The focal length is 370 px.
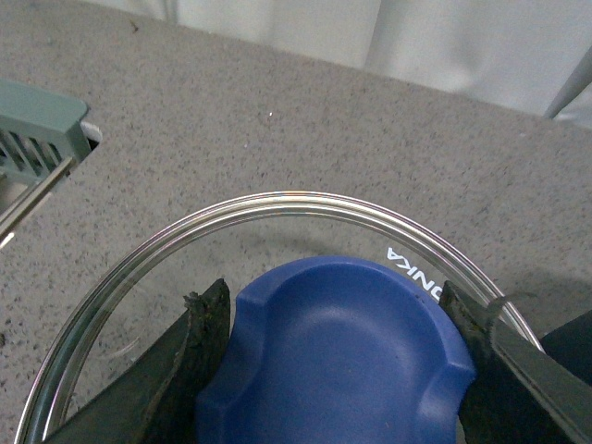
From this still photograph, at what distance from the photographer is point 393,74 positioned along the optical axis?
0.373 metres

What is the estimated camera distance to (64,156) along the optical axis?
28.5 cm

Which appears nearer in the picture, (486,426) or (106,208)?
(486,426)

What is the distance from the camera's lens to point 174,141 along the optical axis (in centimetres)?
27.2

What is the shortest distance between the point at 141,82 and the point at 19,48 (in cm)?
12.0

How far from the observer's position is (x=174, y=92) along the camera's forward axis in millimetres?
311

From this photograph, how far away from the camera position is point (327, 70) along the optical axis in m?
0.360

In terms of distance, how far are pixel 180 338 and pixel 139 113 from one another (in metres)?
0.262

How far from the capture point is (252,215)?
151mm

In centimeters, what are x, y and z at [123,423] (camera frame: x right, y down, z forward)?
(-2.7, 3.0, 5.7)

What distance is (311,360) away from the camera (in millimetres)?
83

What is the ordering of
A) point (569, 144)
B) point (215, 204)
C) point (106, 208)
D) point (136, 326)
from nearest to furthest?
point (215, 204) < point (136, 326) < point (106, 208) < point (569, 144)

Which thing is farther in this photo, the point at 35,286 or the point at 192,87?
the point at 192,87

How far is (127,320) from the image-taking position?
0.190 metres

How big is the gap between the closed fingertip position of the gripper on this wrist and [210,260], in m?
0.127

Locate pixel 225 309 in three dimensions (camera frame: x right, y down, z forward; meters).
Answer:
(-0.018, 0.021, 0.093)

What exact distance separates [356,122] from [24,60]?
0.292 metres

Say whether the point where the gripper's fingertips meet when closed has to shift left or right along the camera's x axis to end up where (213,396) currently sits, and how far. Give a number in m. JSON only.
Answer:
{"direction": "left", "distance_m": 0.026}

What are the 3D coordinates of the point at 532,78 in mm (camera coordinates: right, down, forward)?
(216, -137, 333)

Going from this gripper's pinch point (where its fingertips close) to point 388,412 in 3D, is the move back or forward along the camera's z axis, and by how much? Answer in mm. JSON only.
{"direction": "back", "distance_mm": 23}

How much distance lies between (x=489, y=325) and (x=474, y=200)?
21.5 centimetres

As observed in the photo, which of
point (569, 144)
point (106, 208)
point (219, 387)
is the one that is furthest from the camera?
point (569, 144)

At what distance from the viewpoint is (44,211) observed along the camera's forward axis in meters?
0.222

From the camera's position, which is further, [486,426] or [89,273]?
[89,273]

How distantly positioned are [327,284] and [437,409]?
3.5cm

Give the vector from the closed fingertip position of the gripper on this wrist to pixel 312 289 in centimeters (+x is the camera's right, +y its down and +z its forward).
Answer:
(-0.6, -0.4, -1.4)

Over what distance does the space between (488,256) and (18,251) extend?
0.283 metres
